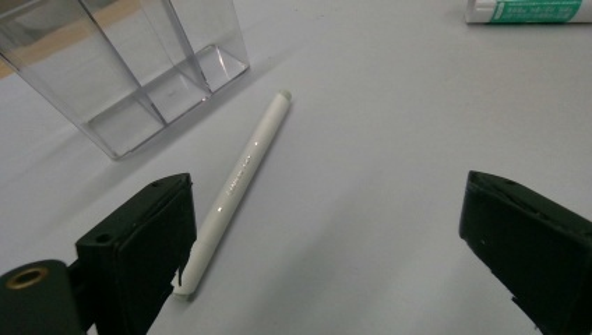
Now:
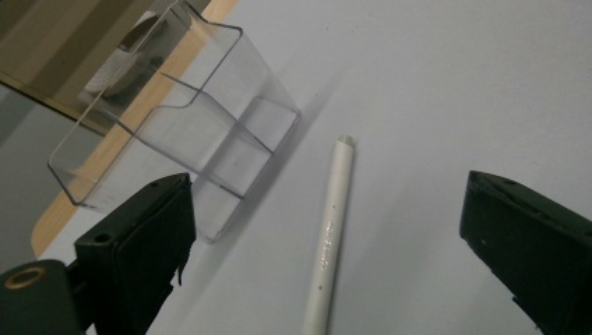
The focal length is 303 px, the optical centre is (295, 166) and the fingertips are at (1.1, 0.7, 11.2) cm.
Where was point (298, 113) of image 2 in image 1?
[247, 67]
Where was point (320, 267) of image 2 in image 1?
[226, 191]
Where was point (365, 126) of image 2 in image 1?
[307, 91]
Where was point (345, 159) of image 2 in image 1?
[280, 109]
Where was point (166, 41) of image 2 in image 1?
out of view
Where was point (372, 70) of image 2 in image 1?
[325, 50]
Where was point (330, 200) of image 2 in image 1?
[254, 138]
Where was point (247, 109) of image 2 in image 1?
[201, 51]
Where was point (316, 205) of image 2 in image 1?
[240, 144]
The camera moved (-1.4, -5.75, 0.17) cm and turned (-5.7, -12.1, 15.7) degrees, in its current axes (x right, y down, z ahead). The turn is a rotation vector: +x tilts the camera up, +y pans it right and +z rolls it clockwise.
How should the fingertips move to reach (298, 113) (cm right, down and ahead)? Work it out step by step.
In image 1: (247, 67)
Lens distortion: small
With the camera's turn undone = (247, 67) rotated by (5.7, 12.1, -15.7) degrees = (281, 44)
Parallax in y = 44 - 113 = -69 px
Pixels from centre = 44 - 166 = -122 px
Depth = (focal length × move down - pixels from centre × move ahead) / parallax = (303 × (-5.75) - (-122) × 0.17) / (-69) = (-1742.25 - (-20.74)) / (-69) = -1721.51 / (-69) = 24.9 cm
Right of the camera = (x - centre x) × depth / focal length = (298 - 295) × 24.9 / 303 = 0.2 cm
Down from the camera = (y - centre y) × depth / focal length = (113 - 166) × 24.9 / 303 = -4.4 cm
Offset = (right, down, depth) - fingertips = (0.2, -4.4, 24.9) - (1.1, 0.7, 11.2) = (-0.9, -5.1, 13.7) cm
If I closed now, would that point be between the fingertips? no
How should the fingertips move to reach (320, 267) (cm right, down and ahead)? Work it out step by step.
In image 1: (226, 191)
Lens distortion: small
With the camera's turn undone = (226, 191) rotated by (5.7, 12.1, -15.7) degrees = (296, 169)
Parallax in y = 169 - 267 = -98 px
Pixels from centre = 169 - 166 = 3 px
Depth = (focal length × move down - pixels from centre × move ahead) / parallax = (303 × (-5.75) - 3 × 0.17) / (-98) = (-1742.25 - 0.51) / (-98) = -1742.76 / (-98) = 17.8 cm
Right of the camera = (x - centre x) × depth / focal length = (320 - 295) × 17.8 / 303 = 1.5 cm
Down from the camera = (y - centre y) × depth / focal length = (267 - 166) × 17.8 / 303 = 5.9 cm
Offset = (right, down, depth) - fingertips = (1.5, 5.9, 17.8) - (1.1, 0.7, 11.2) = (0.4, 5.2, 6.6) cm
If I closed now, would that point be between the fingertips? no
